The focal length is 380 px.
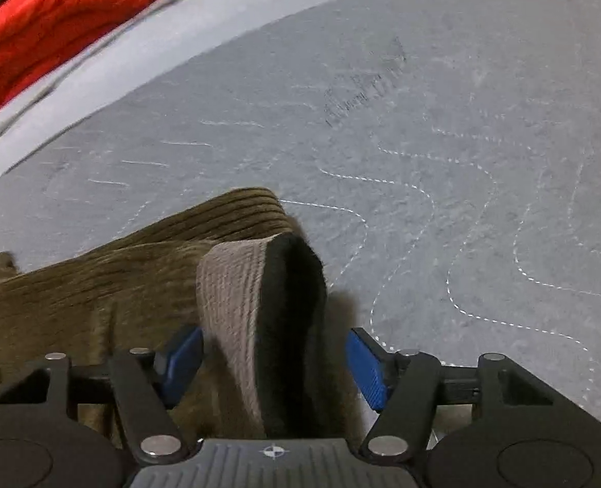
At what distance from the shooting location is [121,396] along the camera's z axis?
2.82 inches

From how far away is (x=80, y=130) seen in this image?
49.4 centimetres

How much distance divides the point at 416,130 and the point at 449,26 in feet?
0.661

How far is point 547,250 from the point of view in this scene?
0.679 ft

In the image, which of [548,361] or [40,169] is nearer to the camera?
[548,361]

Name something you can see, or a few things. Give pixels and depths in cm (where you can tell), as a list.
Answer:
- grey quilted bed (485,130): 27.5 cm
- ribbed waistband (238,305)

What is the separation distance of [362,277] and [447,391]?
0.149m

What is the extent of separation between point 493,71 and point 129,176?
0.387 meters

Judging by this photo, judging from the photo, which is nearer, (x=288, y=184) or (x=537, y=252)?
(x=537, y=252)

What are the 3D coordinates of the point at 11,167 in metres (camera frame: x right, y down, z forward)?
(-0.498, -0.134, 0.519)

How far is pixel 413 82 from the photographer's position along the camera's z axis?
1.090 ft

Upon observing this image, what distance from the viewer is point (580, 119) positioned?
0.833 feet

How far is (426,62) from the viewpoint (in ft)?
1.133

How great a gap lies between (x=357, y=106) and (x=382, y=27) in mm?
167

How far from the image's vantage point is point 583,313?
0.179 m

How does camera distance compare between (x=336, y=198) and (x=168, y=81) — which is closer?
(x=336, y=198)

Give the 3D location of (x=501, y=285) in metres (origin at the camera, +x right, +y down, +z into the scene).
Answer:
(0.120, 0.024, 0.205)

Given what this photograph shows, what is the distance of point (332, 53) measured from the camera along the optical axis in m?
0.399
